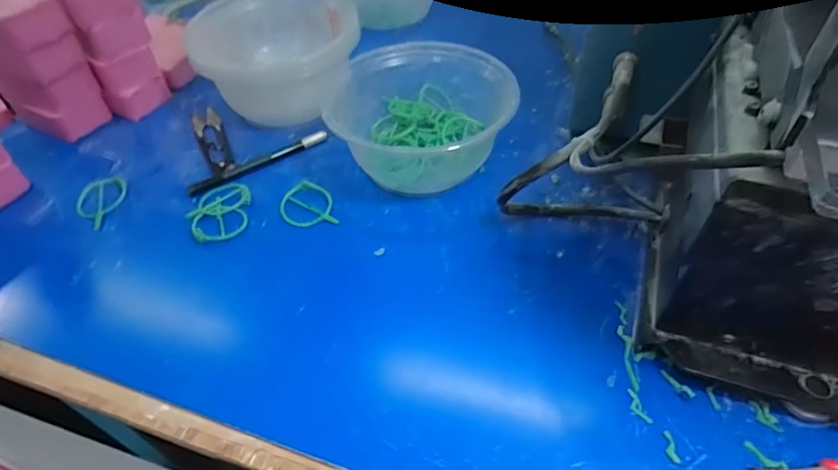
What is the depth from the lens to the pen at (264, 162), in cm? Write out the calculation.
Opposite edges: (187, 193), (327, 134)
Real size parallel to the image plane ≈ 11.9 cm
Size in the image = √((327 - 187)² + (193 - 134)²) = 152 px
Focal length ≈ 500 px
Distance = focal length · real size / size in the image = 500 · 11.9 / 152 = 39.1 cm
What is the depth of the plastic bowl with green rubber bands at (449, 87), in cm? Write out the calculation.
Opposite edges: (322, 109), (518, 107)
Real size parallel to the image plane ≈ 14.8 cm
Size in the image = √((518 - 322)² + (109 - 107)²) = 196 px
Distance = focal length · real size / size in the image = 500 · 14.8 / 196 = 37.8 cm
